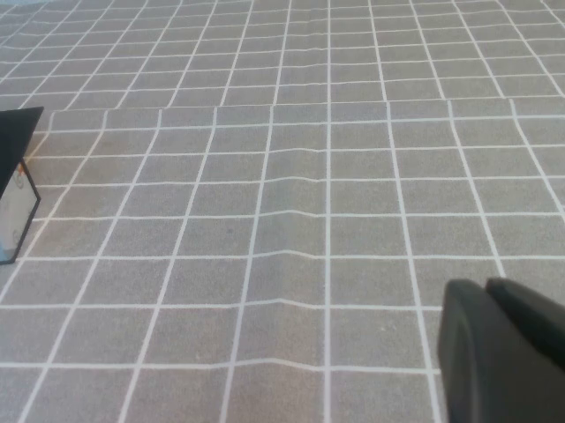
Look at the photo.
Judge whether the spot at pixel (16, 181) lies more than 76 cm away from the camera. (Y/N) N
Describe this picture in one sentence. A grey surface with a white grid pattern fills most of the view, with a dark-topped object at the left edge and a blurry dark shape at the lower right.
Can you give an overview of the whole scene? The camera looks across a grey surface marked with a grid of pale lines, and most of it is bare. Part of an object with a black top and a lighter side shows at the left edge. A dark, out-of-focus shape, probably part of the gripper, covers the lower right corner.
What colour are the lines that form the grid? White
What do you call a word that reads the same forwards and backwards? A word that reads the same in both directions is called a palindrome.
